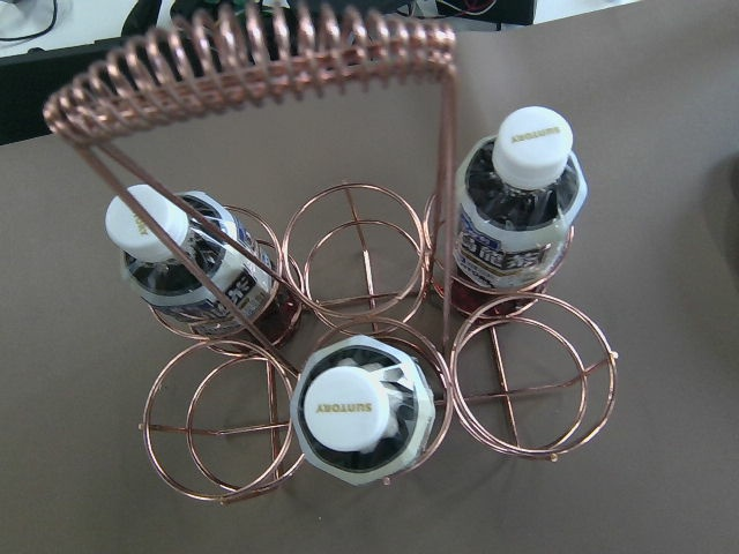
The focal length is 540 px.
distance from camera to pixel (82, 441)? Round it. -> 42 cm
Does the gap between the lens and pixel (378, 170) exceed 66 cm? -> no
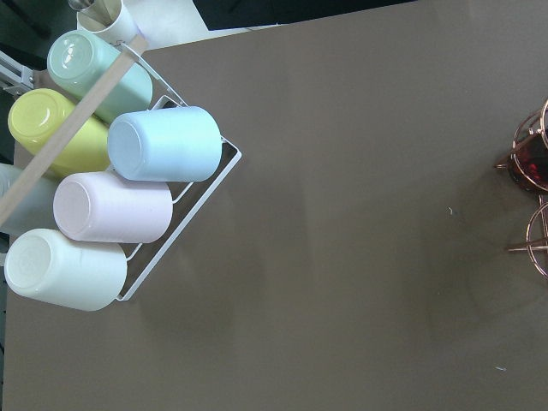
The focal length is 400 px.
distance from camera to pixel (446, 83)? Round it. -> 46 cm
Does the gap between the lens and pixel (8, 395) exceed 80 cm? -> no
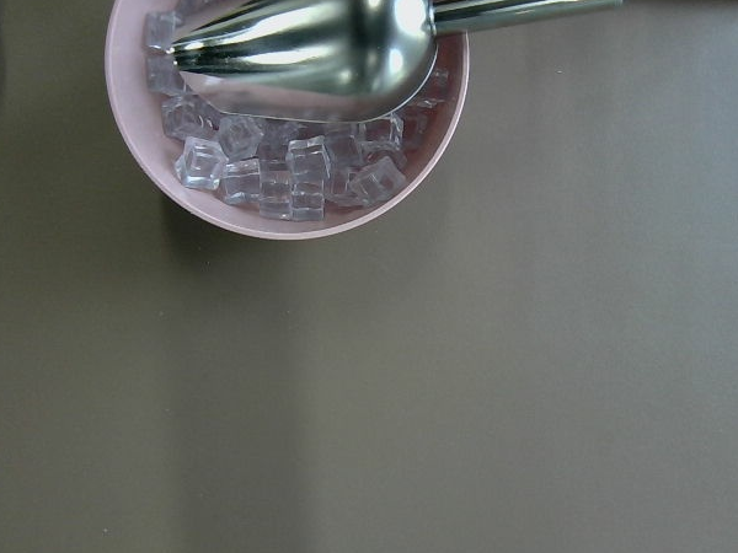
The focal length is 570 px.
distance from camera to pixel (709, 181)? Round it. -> 41 cm
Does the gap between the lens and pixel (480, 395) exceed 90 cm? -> no
